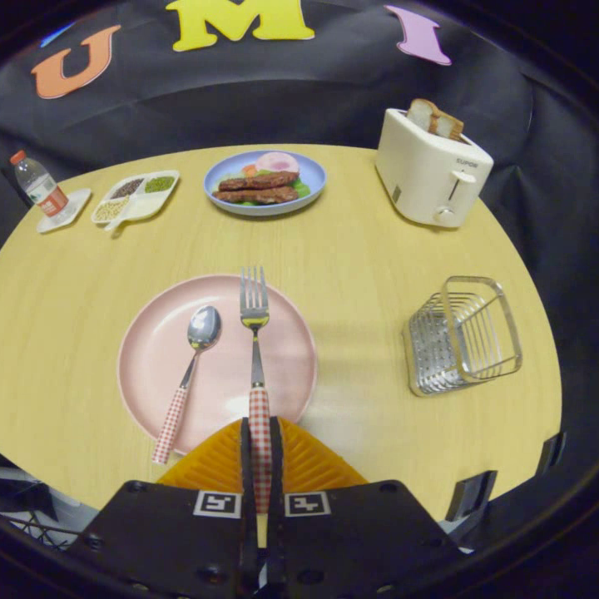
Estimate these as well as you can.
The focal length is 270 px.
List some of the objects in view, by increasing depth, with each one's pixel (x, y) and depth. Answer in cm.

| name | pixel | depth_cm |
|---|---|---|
| white toaster | [428, 178] | 26.6 |
| pink plate | [155, 355] | 27.1 |
| spoon | [204, 329] | 27.8 |
| grilled meat | [277, 195] | 35.0 |
| grilled meat | [279, 179] | 36.7 |
| white divided tray | [140, 205] | 39.7 |
| blue plate | [313, 175] | 40.8 |

